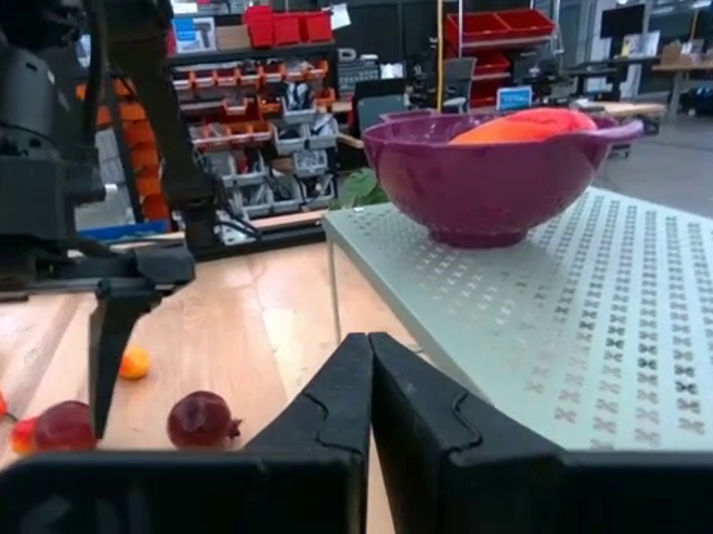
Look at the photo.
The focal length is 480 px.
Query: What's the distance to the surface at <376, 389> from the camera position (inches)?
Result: 3.4 inches.
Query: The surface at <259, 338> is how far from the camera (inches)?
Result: 20.5 inches.
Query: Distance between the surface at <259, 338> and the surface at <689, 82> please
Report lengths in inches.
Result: 243.8 inches.
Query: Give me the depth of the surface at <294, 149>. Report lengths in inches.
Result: 92.8 inches.
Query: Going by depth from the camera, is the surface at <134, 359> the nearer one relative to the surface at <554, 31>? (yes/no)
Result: Yes.
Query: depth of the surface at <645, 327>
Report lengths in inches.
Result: 8.6 inches.
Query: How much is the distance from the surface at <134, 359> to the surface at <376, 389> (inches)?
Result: 17.0 inches.
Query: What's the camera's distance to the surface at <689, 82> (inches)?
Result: 205.2 inches.
